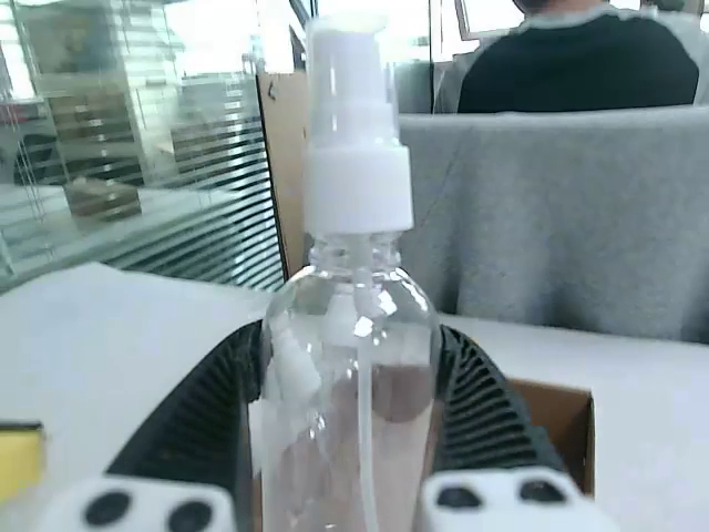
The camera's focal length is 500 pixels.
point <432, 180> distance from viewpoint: 18.3 inches
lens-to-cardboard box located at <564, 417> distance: 11.6 inches
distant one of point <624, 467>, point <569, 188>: Point <569, 188>
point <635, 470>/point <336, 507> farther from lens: Point <635, 470>
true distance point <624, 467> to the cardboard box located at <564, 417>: 2.2 inches
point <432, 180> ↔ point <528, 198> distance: 3.5 inches
